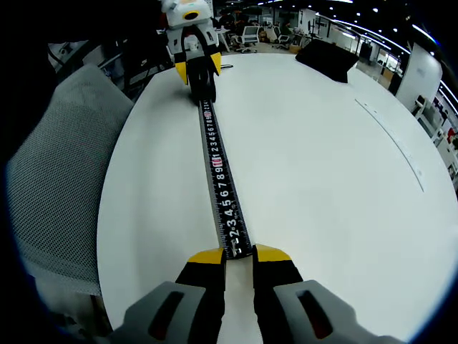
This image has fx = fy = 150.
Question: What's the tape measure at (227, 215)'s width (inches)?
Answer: It's about 1.0 in across.

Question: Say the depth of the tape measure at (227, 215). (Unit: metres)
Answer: About 0.133 m from the camera.

